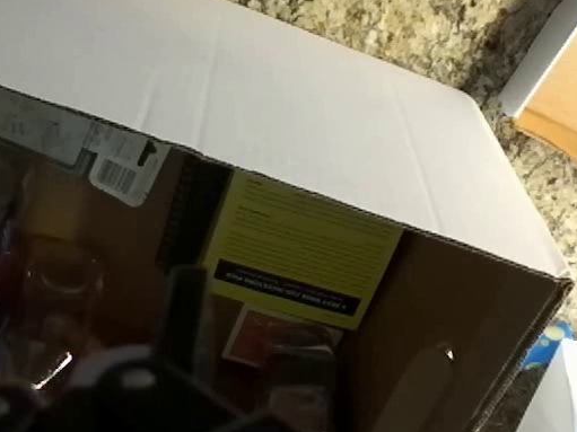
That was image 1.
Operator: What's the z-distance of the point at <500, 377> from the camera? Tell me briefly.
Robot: The camera depth at the point at <500, 377> is 17.4 in.
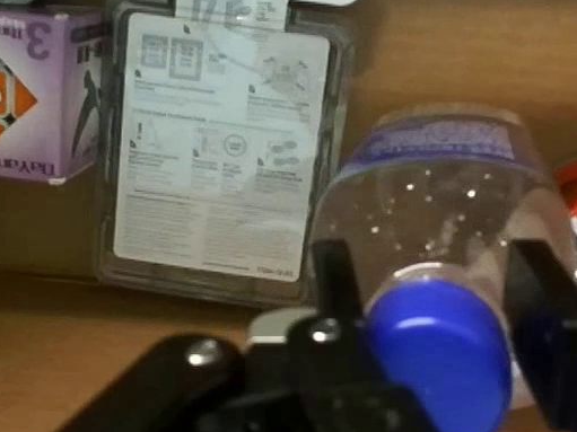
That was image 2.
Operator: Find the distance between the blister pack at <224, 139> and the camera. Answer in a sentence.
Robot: The estimated depth of the blister pack at <224, 139> from the camera is 13.2 in.
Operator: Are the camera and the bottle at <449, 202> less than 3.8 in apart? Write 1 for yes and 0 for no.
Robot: 0
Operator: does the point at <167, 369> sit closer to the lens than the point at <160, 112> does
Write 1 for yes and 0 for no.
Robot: 1
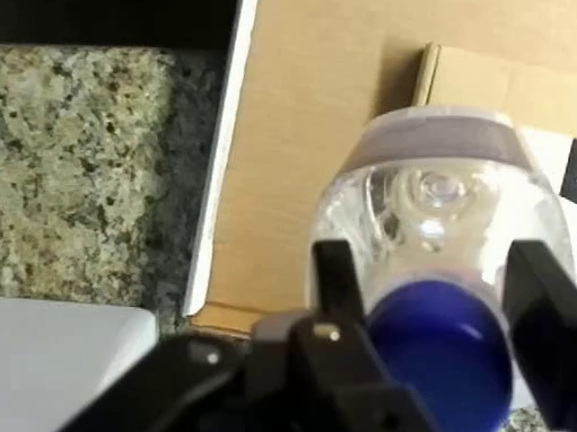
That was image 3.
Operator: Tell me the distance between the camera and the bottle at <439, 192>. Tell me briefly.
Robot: The depth of the bottle at <439, 192> is 7.3 in.
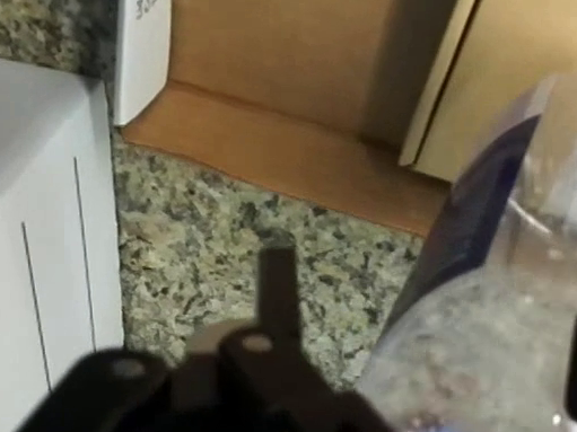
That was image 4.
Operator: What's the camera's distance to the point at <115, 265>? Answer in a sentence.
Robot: The camera is separated from the point at <115, 265> by 15.8 in.
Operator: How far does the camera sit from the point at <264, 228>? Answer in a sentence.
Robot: Looking through the camera, the point at <264, 228> is about 14.7 in away.
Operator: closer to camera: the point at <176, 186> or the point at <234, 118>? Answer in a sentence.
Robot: Of the point at <176, 186> and the point at <234, 118>, nearest the camera position is the point at <234, 118>.
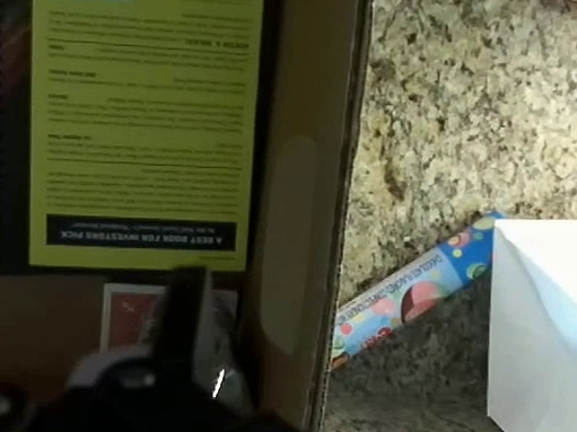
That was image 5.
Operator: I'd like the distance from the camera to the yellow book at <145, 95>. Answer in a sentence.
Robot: Along the camera's viewing axis, the yellow book at <145, 95> is 20.2 in out.
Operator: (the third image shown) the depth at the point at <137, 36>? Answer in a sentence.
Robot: From the lens, the point at <137, 36> is about 51.9 in away.
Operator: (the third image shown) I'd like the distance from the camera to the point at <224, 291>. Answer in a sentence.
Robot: The range from the camera to the point at <224, 291> is 19.5 in.
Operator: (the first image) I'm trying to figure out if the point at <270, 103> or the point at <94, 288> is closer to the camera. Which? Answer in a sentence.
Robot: The nearer to the camera, of the point at <270, 103> and the point at <94, 288>, is the point at <270, 103>.
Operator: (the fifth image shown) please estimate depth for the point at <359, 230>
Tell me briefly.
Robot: The point at <359, 230> sits 23.8 in from the camera.
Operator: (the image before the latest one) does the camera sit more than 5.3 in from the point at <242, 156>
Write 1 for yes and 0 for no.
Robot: 1
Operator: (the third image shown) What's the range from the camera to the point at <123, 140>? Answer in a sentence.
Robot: The estimated depth of the point at <123, 140> from the camera is 19.3 in.
